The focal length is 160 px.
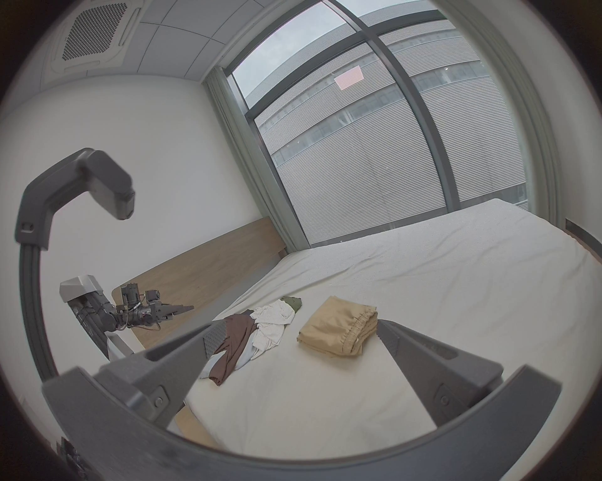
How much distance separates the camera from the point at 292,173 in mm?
1583

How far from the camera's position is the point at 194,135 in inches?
48.40

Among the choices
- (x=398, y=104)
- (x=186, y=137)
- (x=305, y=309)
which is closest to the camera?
(x=305, y=309)

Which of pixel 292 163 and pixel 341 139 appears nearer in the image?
pixel 341 139

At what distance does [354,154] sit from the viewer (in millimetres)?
1244

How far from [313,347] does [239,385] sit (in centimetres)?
28.9

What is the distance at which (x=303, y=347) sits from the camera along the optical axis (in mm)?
501

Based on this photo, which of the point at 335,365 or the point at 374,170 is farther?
the point at 374,170

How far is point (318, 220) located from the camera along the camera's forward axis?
161.9cm

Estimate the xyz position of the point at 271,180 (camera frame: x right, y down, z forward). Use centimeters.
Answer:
(-28.0, -58.5, 150.2)

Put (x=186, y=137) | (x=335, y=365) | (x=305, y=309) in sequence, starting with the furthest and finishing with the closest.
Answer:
1. (x=186, y=137)
2. (x=305, y=309)
3. (x=335, y=365)

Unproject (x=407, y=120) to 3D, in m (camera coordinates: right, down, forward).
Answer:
(0.833, -0.944, 0.932)

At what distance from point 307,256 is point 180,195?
1.173 m

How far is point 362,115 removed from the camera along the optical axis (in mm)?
1077

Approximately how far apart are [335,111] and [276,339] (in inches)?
65.44

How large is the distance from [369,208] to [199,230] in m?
1.424

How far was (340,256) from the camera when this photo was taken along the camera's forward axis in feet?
3.702

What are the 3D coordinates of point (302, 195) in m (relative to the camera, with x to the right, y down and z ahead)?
(0.018, -0.463, 1.616)

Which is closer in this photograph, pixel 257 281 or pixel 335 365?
pixel 335 365

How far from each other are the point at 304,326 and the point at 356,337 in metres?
0.207

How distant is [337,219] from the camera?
1520mm

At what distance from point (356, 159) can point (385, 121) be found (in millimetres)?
397

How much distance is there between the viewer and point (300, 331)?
51.6 centimetres
